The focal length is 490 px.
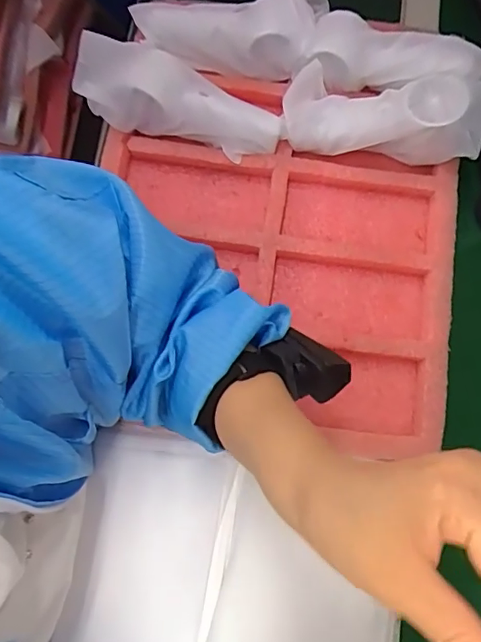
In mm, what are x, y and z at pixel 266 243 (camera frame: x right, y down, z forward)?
(24, -70, 452)

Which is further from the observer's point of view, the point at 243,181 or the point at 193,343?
the point at 243,181

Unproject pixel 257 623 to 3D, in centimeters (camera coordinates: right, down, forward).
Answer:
(1.3, 22.7, 35.9)

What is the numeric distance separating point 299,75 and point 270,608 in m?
0.470

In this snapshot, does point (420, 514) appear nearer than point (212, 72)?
Yes

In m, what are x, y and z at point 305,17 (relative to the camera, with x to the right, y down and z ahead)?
(0.062, -0.288, 0.486)

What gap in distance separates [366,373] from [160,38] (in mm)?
382

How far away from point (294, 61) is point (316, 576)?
46.0 cm

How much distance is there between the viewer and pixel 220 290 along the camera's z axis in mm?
344

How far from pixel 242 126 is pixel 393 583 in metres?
0.402

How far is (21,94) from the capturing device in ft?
2.347

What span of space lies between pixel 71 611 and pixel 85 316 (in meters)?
0.264

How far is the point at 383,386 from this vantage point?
0.432 meters

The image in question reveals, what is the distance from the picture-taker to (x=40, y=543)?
12.57 inches

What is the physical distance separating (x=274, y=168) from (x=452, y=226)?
177 millimetres

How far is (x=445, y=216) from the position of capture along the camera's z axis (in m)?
0.470

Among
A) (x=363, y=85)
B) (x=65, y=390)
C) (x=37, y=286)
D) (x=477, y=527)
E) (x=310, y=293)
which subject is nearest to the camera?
(x=477, y=527)

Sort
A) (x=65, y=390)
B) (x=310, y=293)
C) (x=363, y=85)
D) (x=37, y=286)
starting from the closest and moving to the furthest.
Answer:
(x=37, y=286) < (x=65, y=390) < (x=310, y=293) < (x=363, y=85)

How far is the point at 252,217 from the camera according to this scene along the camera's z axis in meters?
0.474

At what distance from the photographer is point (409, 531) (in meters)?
0.191

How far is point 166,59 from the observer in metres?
0.473

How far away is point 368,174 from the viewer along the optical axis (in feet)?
1.587

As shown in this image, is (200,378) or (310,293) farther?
(310,293)
